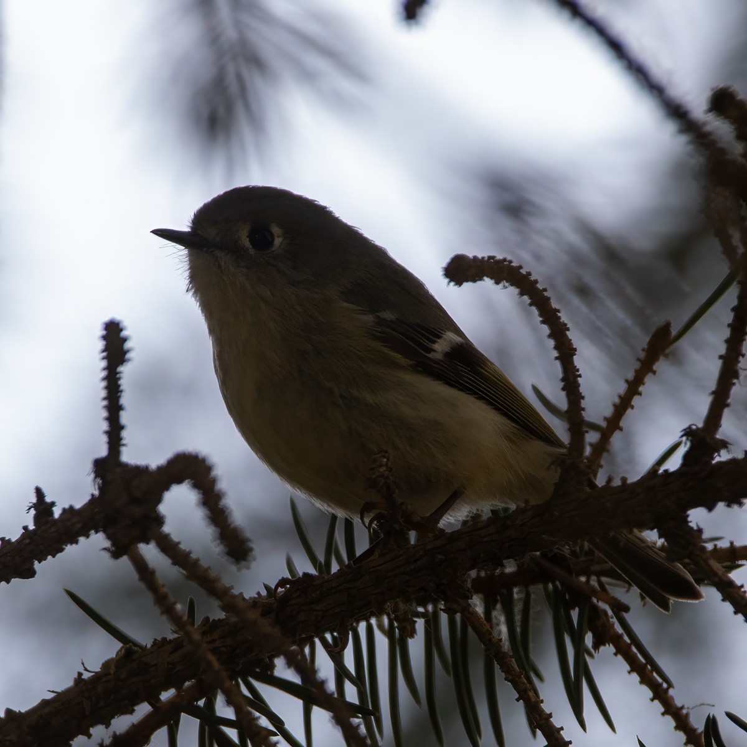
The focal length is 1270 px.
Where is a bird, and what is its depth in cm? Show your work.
Location: (368, 376)
Endpoints: (155, 230), (667, 607)
Size in pixels = √((667 - 155)² + (607 - 230)²) = 636 px
Physical size ≈ 10.6 cm
Distance from the camera = focal length · physical size / size in pixels = 1270 · 10.6 / 636 = 21.2 cm
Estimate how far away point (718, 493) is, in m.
0.14
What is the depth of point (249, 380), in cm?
20.2
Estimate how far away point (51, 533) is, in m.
0.14
